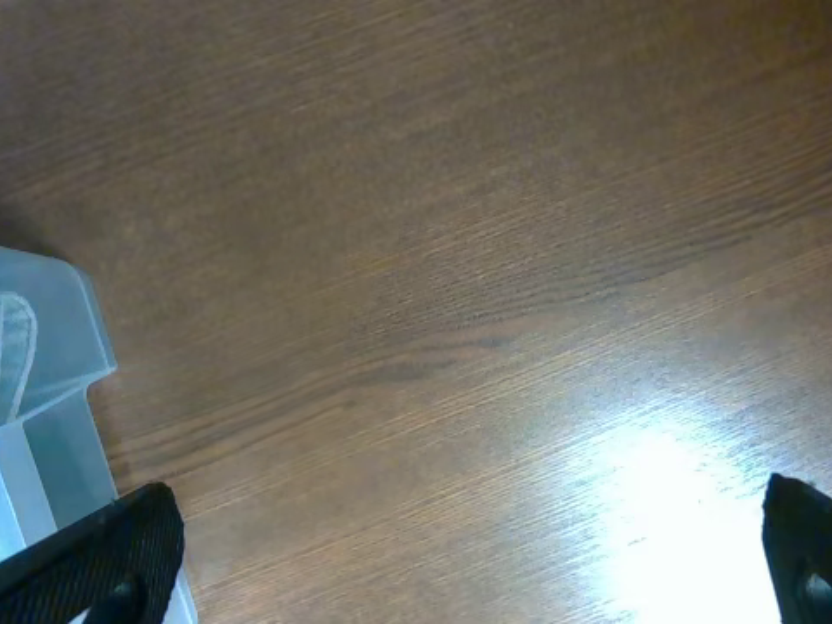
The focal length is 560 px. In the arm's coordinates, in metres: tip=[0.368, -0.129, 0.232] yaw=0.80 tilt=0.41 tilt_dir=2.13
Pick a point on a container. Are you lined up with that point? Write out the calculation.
Container: pixel (28, 465)
Going straight down, the gripper lands at: (408, 355)
Gap right in the image ≈ -0.145 m
Gap up in the image ≈ -0.028 m
Image right, in the arm's axes = (cos(yaw), sin(yaw)) = (cos(0.80), sin(0.80)) = (0.697, 0.717)
Image up, in the arm's axes = (-sin(yaw), cos(yaw)) = (-0.717, 0.697)
Move = gap right · image right + gap up · image up = -0.145 · (0.697, 0.717) + (-0.028) · (-0.717, 0.697) = (-0.081, -0.123) m
Target = tip + move = (0.368, -0.129) + (-0.081, -0.123) = (0.287, -0.252) m
Distance to move = √((-0.081)² + (-0.123)²) = 0.147 m
Lined up (within 0.02 m)? 0.147 ≥ 0.02, so no
